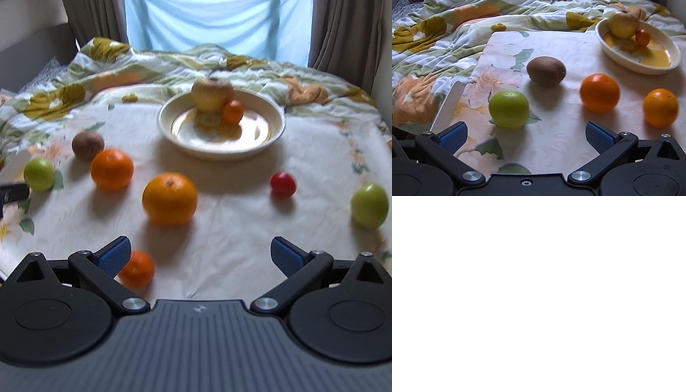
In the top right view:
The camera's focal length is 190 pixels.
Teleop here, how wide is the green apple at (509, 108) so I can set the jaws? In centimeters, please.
4.9 centimeters
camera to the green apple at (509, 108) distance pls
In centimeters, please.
21.6 centimeters
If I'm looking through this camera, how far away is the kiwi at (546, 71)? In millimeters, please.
266 millimeters
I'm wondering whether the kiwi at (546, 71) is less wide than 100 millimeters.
Yes
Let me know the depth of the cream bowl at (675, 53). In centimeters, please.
29.4 centimeters
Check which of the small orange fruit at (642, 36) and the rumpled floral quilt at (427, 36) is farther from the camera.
The rumpled floral quilt
